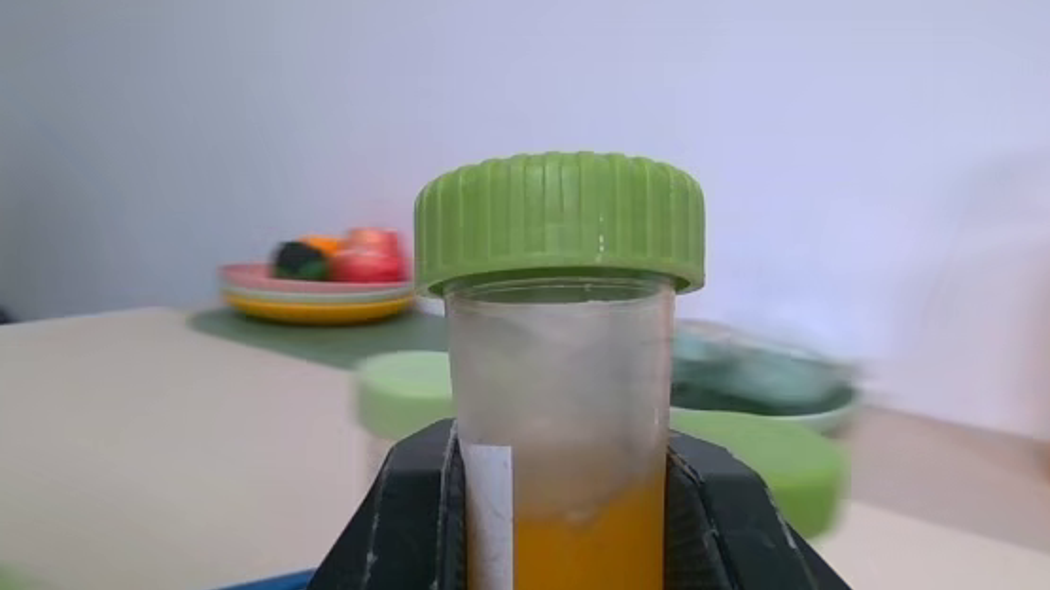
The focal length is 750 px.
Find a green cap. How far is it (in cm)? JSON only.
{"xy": [545, 214], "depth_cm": 7.2}
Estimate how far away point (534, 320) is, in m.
0.078
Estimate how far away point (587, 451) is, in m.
0.078
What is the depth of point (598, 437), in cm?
7.8
